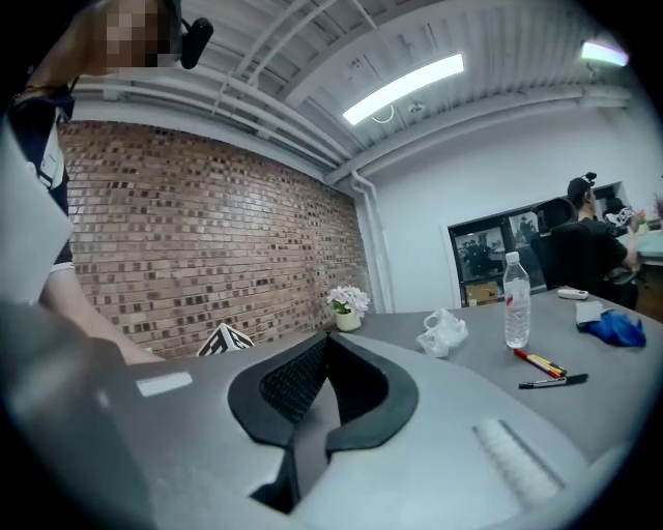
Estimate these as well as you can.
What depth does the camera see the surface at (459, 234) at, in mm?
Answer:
1839
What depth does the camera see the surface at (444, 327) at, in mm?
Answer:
365
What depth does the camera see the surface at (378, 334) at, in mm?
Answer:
551
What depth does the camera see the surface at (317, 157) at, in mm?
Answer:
1802
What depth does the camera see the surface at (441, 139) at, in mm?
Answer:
1420
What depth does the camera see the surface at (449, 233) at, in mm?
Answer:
1837
